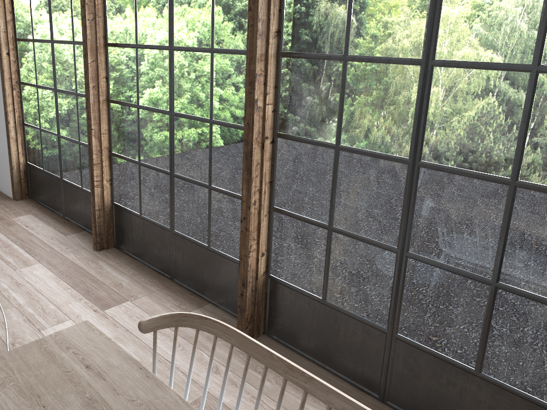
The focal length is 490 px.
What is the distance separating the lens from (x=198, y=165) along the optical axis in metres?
3.22

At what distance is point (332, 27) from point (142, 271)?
2.41 m

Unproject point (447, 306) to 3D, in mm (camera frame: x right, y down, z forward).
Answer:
(772, 446, 2248)

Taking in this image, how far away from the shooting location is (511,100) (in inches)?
74.2

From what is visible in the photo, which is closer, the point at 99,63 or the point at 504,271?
the point at 504,271

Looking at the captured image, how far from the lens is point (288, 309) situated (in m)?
2.93

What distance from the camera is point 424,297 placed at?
2.32 meters

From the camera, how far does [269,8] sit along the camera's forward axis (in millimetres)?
2458

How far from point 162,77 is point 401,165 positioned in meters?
1.83

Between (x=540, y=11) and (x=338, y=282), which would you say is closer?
(x=540, y=11)

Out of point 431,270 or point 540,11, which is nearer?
point 540,11

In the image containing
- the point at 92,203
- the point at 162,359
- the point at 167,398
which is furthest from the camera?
the point at 92,203

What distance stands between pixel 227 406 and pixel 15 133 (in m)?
3.97

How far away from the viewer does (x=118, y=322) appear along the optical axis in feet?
10.3

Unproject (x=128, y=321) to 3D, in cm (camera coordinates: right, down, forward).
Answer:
(-93, 75, 316)

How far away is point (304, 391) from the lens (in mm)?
1508

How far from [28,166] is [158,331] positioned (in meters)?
3.11

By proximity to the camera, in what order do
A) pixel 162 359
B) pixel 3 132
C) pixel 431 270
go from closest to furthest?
1. pixel 431 270
2. pixel 162 359
3. pixel 3 132

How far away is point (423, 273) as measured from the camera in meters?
2.29

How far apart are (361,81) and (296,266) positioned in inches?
43.3

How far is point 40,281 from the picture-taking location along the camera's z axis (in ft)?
11.7

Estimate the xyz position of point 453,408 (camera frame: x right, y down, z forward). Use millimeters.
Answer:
(821, 927, 2341)

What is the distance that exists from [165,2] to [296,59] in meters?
1.17
